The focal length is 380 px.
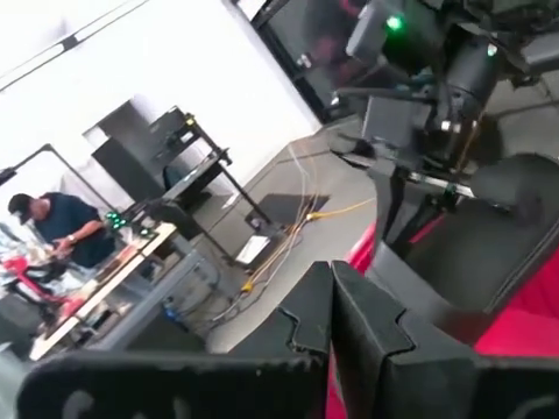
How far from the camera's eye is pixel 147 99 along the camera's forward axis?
14.862 feet

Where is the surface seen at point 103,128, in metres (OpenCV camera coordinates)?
(-1.917, -0.881, 4.178)

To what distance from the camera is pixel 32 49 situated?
3.69 meters

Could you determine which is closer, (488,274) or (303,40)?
(488,274)

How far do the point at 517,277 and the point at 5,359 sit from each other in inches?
219.19

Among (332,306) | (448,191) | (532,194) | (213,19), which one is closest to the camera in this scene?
(332,306)

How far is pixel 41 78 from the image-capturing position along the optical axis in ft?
12.42

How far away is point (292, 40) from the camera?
542.0 centimetres

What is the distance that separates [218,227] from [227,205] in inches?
17.07

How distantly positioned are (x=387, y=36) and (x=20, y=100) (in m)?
4.34

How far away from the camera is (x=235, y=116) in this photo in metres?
5.35

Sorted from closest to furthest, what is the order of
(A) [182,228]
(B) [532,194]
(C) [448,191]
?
(B) [532,194], (C) [448,191], (A) [182,228]

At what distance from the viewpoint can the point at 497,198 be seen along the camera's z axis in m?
0.26

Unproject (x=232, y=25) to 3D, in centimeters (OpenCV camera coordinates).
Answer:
(-65.9, -259.6, 533.4)

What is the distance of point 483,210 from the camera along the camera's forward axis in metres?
0.30

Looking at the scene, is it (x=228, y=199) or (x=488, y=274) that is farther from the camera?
(x=228, y=199)

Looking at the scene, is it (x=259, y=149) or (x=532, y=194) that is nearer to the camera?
(x=532, y=194)

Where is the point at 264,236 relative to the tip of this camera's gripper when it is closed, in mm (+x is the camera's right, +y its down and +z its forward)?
(-156, 252, 3656)

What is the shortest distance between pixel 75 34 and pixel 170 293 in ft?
9.33

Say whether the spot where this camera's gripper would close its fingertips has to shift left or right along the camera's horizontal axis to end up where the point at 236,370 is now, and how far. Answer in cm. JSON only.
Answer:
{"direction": "left", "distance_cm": 1.9}

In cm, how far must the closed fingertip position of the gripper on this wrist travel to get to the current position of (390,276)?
20.4

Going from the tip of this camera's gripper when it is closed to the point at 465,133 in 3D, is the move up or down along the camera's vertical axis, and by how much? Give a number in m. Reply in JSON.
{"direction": "up", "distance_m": 0.081}

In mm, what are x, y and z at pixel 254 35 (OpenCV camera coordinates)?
(-363, -2557, 5560)

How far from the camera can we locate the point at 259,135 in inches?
218.26

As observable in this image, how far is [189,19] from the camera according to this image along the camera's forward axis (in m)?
4.88

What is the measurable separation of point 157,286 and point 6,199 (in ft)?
4.98

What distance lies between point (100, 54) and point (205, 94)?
4.401ft
